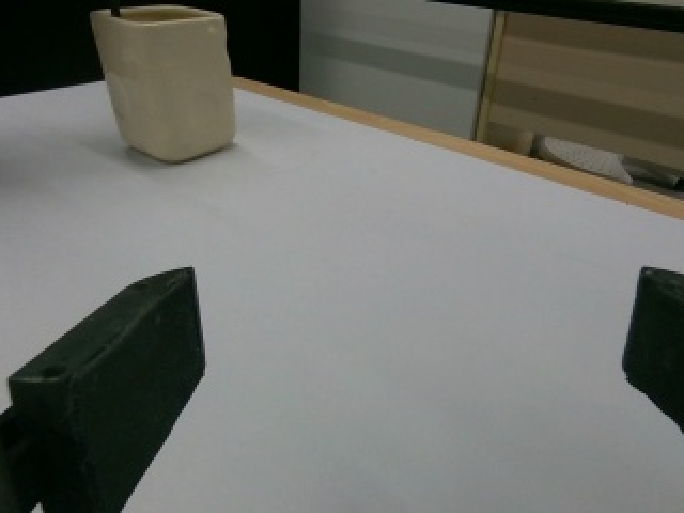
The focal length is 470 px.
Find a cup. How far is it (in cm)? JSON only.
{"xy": [161, 43], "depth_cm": 33.0}
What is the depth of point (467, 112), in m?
1.50
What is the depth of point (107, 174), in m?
0.36
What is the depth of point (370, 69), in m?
1.61
